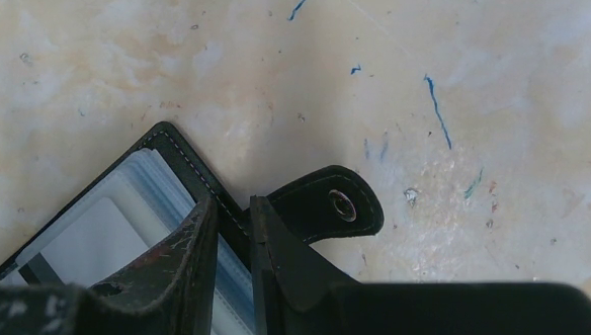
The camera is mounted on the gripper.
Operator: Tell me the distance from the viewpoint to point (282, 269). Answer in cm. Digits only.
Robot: 8.6
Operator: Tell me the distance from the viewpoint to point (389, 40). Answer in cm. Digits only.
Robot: 14.2
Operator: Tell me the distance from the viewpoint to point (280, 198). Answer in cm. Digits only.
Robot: 15.1
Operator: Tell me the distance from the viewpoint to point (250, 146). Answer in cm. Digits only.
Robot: 15.1
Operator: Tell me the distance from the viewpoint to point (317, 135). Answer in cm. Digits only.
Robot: 14.9
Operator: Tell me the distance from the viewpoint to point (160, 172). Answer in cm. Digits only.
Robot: 15.4
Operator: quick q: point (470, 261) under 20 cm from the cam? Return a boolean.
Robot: True
